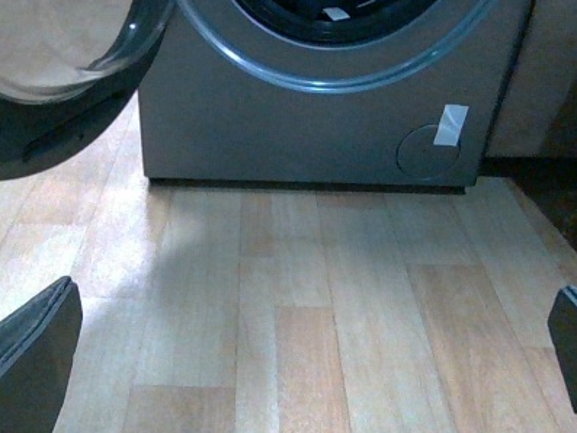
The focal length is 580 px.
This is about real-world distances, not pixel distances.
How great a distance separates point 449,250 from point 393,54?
347 mm

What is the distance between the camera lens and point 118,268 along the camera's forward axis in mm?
881

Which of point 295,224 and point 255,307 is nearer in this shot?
point 255,307

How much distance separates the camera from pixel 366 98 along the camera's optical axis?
38.70 inches

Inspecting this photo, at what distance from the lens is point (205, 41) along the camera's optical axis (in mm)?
892

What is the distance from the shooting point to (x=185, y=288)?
86.0 centimetres

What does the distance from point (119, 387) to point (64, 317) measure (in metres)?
0.668

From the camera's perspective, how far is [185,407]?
0.699 meters

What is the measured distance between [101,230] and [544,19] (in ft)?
2.584

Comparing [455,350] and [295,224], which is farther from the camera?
[295,224]

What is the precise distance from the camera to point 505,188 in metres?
1.234

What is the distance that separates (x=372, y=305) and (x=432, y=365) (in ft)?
0.412

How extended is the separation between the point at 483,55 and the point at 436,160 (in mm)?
211

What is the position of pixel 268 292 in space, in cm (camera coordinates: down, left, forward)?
(11.4, 3.1, 87.4)

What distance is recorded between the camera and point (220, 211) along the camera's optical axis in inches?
40.46

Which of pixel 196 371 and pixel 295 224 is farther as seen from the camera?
pixel 295 224

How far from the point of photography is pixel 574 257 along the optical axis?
3.424 ft

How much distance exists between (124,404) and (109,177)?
0.510 m

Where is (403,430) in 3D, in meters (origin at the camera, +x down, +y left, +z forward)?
(0.254, -0.136, 0.705)

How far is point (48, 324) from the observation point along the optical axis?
86mm

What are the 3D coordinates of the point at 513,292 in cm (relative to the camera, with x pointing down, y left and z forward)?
(11.9, -35.4, 93.6)
